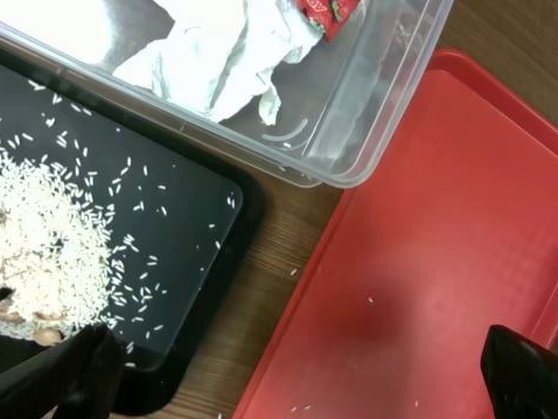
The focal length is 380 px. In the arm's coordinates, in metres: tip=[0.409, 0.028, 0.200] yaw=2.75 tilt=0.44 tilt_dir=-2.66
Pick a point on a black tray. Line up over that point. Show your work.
Black tray: pixel (211, 196)
Where the gripper would land: (222, 222)
Gap right in the image ≈ -0.008 m
Gap up in the image ≈ 0.019 m
Image right, in the arm's axes = (cos(yaw), sin(yaw)) = (cos(2.75), sin(2.75)) = (-0.924, 0.382)
Image up, in the arm's axes = (-sin(yaw), cos(yaw)) = (-0.382, -0.924)
Move = gap right × image right + gap up × image up = -0.008 × (-0.924, 0.382) + 0.019 × (-0.382, -0.924) = (0.000, -0.021) m
Goal = tip + move = (0.409, 0.028) + (0.000, -0.021) = (0.409, 0.007) m
Distance to move = √(0.000² + (-0.021)²) = 0.021 m
Lined up before moving (within 0.02 m)? 0.021 ≥ 0.02, so no
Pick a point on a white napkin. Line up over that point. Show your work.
White napkin: pixel (206, 68)
Where the gripper would land: (222, 222)
Gap right in the image ≈ -0.012 m
Gap up in the image ≈ 0.105 m
Image right, in the arm's axes = (cos(yaw), sin(yaw)) = (cos(2.75), sin(2.75)) = (-0.924, 0.382)
Image up, in the arm's axes = (-sin(yaw), cos(yaw)) = (-0.382, -0.924)
Move = gap right × image right + gap up × image up = -0.012 × (-0.924, 0.382) + 0.105 × (-0.382, -0.924) = (-0.029, -0.102) m
Goal = tip + move = (0.409, 0.028) + (-0.029, -0.102) = (0.380, -0.074) m
Distance to move = √((-0.029)² + (-0.102)²) = 0.106 m
Lined up before moving (within 0.02 m)? 0.106 ≥ 0.02, so no
